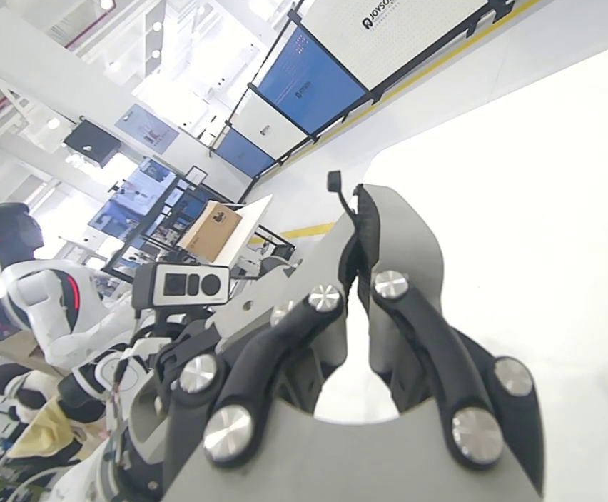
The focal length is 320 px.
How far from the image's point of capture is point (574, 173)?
0.248m

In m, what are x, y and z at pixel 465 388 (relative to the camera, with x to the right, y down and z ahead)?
(0.032, 0.027, 0.061)

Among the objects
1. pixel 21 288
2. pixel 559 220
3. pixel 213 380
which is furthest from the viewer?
pixel 21 288

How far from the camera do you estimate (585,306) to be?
20.3 centimetres

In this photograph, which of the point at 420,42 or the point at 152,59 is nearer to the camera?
the point at 420,42

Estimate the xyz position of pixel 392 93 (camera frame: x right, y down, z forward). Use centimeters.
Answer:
(82.1, -148.4, 272.8)

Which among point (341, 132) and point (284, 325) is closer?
point (284, 325)

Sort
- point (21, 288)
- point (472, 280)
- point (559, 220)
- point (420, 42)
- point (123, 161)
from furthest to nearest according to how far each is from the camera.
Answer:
point (123, 161)
point (420, 42)
point (21, 288)
point (472, 280)
point (559, 220)

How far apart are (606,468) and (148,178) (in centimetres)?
496.4

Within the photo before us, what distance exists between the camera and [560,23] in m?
1.254

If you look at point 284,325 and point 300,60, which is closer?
point 284,325

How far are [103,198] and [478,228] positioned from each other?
17.081ft

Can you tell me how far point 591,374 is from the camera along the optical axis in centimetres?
18.7

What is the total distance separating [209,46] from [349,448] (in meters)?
6.309

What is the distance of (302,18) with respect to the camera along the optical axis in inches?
100.53

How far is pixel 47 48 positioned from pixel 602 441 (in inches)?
197.20

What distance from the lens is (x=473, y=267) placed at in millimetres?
313

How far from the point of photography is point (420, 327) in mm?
75

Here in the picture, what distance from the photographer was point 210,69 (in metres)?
5.354

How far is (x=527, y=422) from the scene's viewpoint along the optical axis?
58 mm

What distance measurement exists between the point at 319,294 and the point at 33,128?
5694 mm

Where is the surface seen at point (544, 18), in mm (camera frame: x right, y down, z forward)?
(1350, -1327, 1379)

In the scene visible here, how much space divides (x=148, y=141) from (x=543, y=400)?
504.2 centimetres
